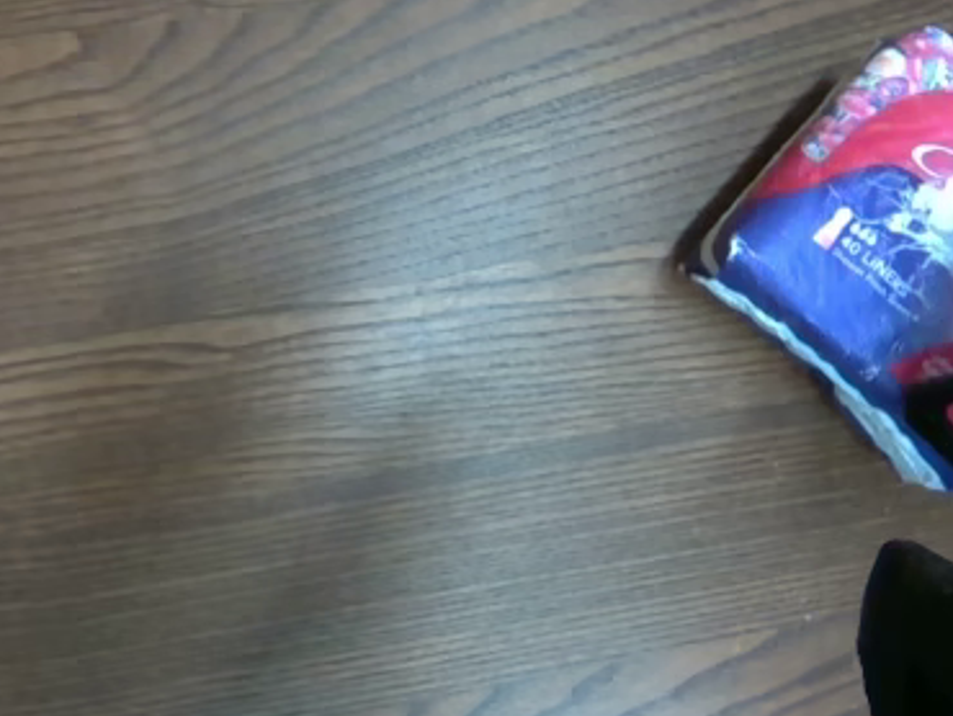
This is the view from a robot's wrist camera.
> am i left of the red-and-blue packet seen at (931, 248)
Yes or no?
yes
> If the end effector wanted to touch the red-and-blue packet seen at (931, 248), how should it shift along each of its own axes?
0.186 meters right, then 0.044 meters down, then 0.205 meters forward
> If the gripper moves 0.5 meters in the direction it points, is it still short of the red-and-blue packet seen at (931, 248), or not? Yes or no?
no
